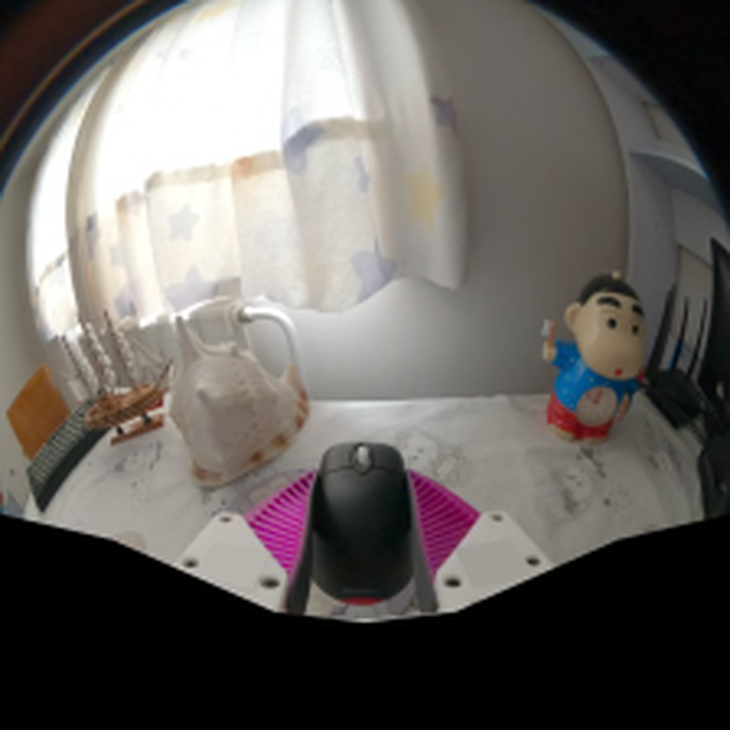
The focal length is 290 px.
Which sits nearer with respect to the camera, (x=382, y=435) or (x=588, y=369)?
(x=588, y=369)

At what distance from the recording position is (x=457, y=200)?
1.307 feet

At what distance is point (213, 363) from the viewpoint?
303 millimetres

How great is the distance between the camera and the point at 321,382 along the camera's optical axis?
748 mm

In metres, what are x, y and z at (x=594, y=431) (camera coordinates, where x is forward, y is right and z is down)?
(0.292, 0.322, 0.096)

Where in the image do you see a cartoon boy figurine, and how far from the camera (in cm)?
(591, 353), 24.7 cm

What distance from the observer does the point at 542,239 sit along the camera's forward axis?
482 millimetres

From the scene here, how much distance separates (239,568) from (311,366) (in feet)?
2.209

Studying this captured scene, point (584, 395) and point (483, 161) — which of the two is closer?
point (584, 395)

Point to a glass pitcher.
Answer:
[233,386]

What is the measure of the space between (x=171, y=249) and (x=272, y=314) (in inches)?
11.54

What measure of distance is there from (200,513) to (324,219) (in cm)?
44.3

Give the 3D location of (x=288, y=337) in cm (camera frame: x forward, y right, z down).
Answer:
(61.7, -17.1, -5.9)

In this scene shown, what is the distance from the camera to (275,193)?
1.355 ft

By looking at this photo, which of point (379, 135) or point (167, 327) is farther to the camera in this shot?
point (167, 327)

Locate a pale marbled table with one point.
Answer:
[131, 490]

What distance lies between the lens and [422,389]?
0.709 metres

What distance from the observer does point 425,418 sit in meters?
0.392

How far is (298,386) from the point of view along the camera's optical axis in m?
0.433

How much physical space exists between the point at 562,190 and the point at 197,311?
874 mm
